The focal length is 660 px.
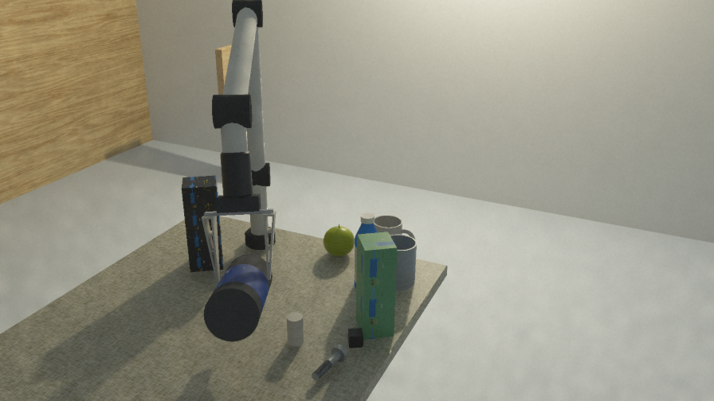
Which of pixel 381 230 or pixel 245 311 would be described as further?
pixel 381 230

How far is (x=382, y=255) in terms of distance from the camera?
1.249 meters

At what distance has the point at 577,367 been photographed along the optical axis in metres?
2.453

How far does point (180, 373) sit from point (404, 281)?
0.526 m

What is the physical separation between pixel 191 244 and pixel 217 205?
0.401 meters

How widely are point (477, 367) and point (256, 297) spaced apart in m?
1.578

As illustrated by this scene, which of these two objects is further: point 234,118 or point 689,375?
point 689,375

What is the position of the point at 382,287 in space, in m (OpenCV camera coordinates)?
(0.049, 0.169, 1.278)

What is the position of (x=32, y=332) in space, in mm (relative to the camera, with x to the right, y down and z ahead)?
(-653, 267, 1330)

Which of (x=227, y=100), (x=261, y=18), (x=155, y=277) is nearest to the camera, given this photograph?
(x=227, y=100)

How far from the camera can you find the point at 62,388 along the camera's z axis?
117.8 cm

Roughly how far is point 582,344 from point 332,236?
1.440m

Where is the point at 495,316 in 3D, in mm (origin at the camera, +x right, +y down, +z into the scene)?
(576, 483, 2755)

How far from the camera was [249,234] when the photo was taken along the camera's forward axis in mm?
1663

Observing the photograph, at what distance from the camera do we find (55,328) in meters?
1.343

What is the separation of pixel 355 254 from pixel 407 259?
11.6 centimetres

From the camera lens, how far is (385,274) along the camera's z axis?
126.8cm

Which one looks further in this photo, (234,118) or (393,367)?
(393,367)

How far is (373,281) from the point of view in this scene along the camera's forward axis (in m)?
1.268

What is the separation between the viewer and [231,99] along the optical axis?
3.713 feet

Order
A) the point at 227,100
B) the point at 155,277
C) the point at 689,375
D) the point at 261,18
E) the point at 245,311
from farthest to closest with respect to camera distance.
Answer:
the point at 689,375 → the point at 155,277 → the point at 261,18 → the point at 227,100 → the point at 245,311

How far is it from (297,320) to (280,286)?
0.237 m

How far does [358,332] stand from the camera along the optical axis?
1.295 meters
